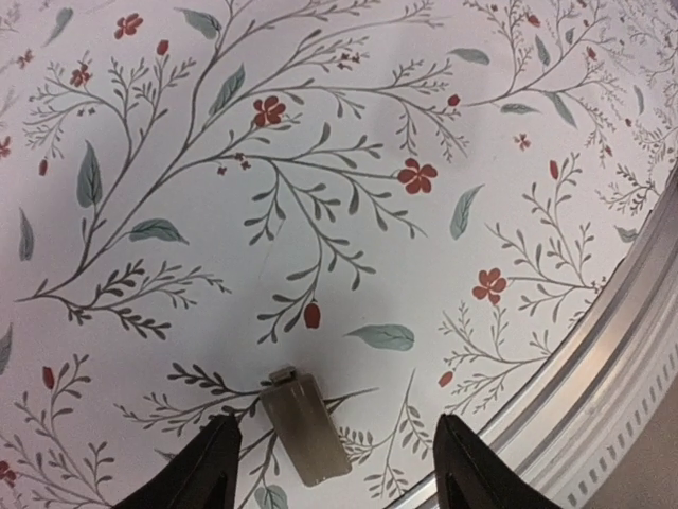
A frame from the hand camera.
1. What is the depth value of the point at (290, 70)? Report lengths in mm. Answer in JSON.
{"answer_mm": 155}
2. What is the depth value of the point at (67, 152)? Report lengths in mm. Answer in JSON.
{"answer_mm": 135}
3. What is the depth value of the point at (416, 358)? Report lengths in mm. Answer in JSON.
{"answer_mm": 156}
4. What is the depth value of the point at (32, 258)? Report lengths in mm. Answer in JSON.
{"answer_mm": 129}
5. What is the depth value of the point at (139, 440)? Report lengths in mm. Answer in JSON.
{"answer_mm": 133}
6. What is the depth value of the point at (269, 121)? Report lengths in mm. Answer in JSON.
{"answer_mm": 152}
